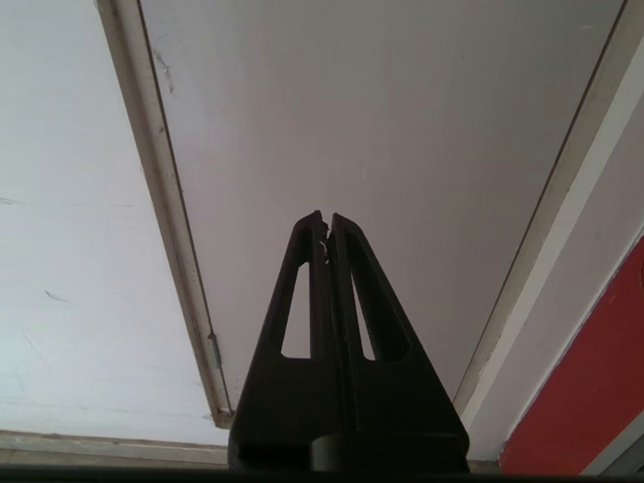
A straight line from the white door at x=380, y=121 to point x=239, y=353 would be 0.55 metres long.
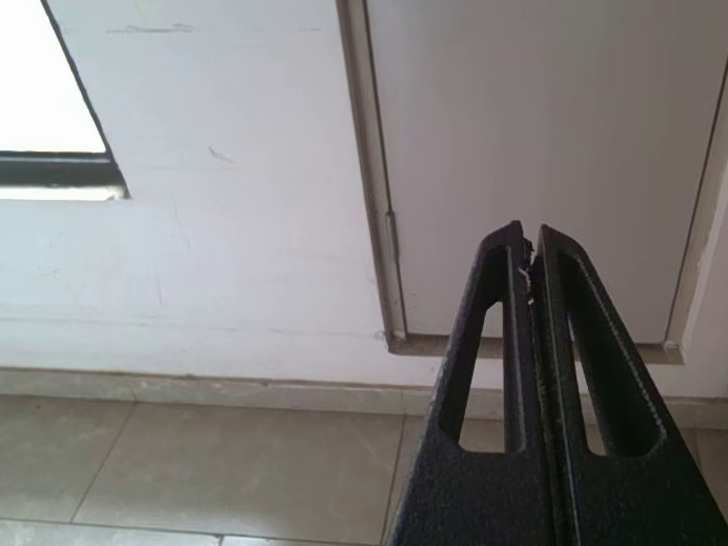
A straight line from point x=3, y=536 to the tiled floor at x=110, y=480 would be 0.20 metres long.
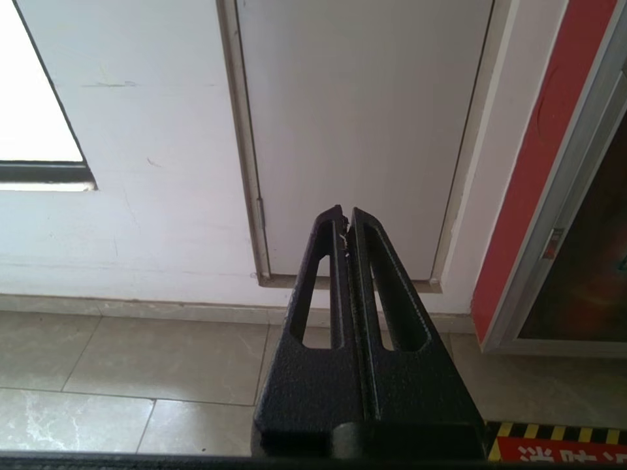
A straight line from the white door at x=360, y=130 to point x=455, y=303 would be 0.65 metres long.
